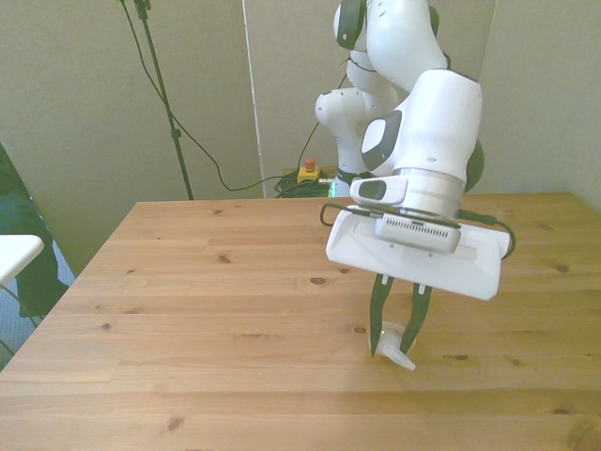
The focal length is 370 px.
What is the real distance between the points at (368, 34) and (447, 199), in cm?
35.4
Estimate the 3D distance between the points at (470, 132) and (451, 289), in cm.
17.7
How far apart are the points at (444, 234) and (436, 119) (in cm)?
12.8
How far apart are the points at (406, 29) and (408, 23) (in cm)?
1.0
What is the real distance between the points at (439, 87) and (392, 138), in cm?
7.8
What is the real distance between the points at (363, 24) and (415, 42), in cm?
10.8
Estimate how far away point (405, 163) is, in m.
0.425
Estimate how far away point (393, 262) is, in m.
0.435
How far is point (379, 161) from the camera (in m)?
0.483
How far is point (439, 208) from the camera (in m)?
0.404
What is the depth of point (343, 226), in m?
0.455
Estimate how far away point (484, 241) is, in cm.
40.6
